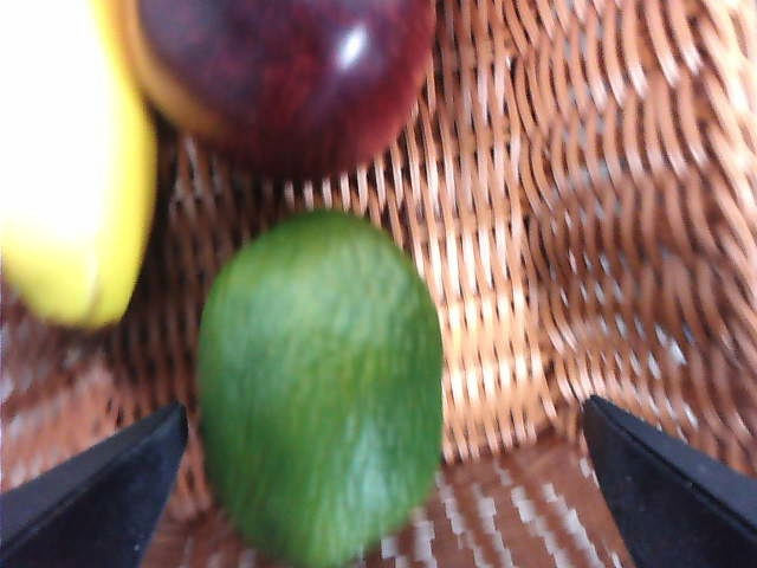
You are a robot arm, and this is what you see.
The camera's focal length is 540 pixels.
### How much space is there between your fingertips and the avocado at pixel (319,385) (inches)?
I'd put it at 0.9 inches.

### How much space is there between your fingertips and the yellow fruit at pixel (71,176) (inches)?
I'd put it at 3.5 inches.

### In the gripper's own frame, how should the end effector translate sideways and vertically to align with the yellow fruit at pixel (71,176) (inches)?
Go 2.7 inches to the left and 2.0 inches up.

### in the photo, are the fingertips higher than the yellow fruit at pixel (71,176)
No.

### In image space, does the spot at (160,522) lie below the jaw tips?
Yes.

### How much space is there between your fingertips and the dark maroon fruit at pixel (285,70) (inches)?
I'd put it at 3.0 inches.

